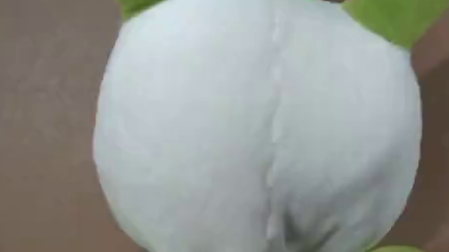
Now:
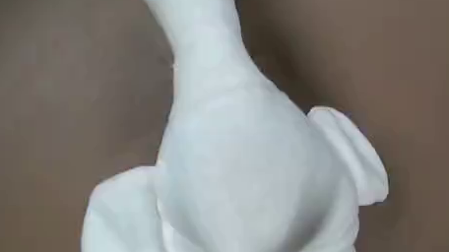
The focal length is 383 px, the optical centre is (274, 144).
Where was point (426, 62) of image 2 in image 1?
[88, 243]
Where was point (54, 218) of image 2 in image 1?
out of view
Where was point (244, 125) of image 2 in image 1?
out of view
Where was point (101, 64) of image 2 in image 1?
out of view
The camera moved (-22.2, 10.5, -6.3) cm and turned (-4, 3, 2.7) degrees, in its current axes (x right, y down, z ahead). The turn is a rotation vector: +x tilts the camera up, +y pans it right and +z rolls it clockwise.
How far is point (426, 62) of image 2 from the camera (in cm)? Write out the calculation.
Same point in image 1: (88, 243)
Lens distortion: small
Without the rotation = (88, 243) rotated by (4, -3, -2.7) degrees = (70, 226)
Disparity in x = 70 - 426 = -356 px
Pixels from centre = 70 - 274 = -204 px
Depth = (focal length * move right - pixels from centre * move ahead) / disparity = (383 * (-22.2) - (-204) * (-6.3)) / (-356) = (-8502.6 - 1285.2) / (-356) = -9787.8 / (-356) = 27.5 cm
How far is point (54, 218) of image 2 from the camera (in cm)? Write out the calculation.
Same point in image 1: out of view, so can't triangulate
Estimated depth: about 27.9 cm
